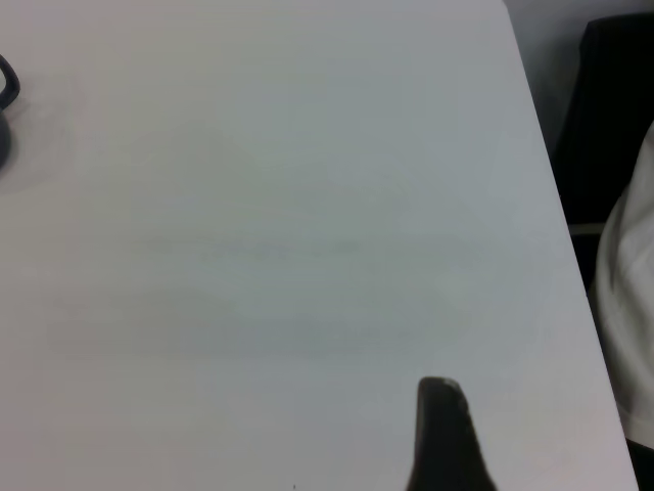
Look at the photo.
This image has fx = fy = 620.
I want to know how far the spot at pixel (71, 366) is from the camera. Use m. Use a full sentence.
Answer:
The estimated depth of the spot at pixel (71, 366) from the camera is 0.469m.
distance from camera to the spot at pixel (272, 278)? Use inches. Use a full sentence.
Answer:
In camera coordinates, the spot at pixel (272, 278) has a depth of 20.4in.
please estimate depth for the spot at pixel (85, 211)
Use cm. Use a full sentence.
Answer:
The range from the camera to the spot at pixel (85, 211) is 54.0cm.
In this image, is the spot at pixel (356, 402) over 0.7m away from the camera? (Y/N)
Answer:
N
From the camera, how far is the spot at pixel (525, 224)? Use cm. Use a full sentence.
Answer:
The spot at pixel (525, 224) lies at roughly 56.2cm from the camera.
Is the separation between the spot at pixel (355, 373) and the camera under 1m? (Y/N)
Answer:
Y
